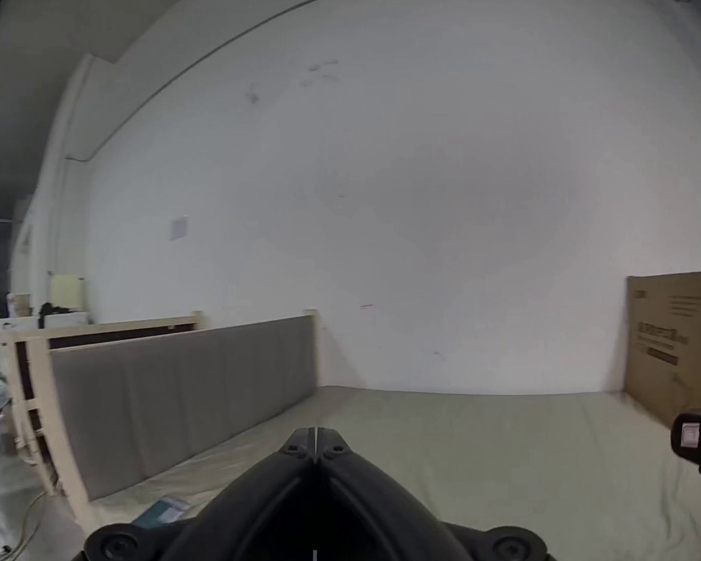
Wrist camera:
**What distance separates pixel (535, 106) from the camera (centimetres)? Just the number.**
105.8

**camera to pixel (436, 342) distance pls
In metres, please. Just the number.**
1.216

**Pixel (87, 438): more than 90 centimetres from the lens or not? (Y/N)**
N

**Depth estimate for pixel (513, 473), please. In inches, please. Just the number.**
20.3

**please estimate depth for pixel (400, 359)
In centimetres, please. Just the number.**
126.8

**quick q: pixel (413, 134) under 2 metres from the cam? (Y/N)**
Y

